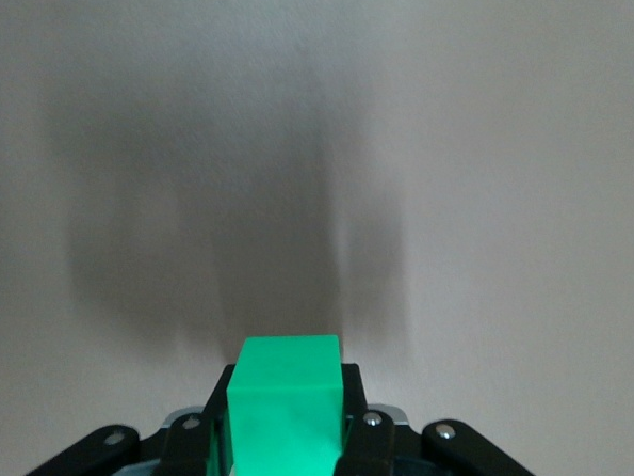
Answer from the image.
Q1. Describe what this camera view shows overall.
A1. A bright green block sits at the bottom of the view, between the black parts of a gripper fitted with silver screws. Behind it is a plain grey surface with soft, blurry shadows on it.

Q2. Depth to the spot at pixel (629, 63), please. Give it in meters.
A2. Roughly 0.183 m from the viewpoint.

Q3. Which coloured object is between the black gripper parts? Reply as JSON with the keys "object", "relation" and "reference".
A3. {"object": "green block", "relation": "between", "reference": "black gripper parts"}

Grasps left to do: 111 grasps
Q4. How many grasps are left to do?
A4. There are 111 grasps left to do.

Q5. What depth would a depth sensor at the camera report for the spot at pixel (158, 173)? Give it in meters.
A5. 0.166 m from the camera.

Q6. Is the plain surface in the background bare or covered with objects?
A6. The surface is bare apart from some shadows.

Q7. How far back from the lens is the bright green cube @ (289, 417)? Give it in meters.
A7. 0.116 m or so.

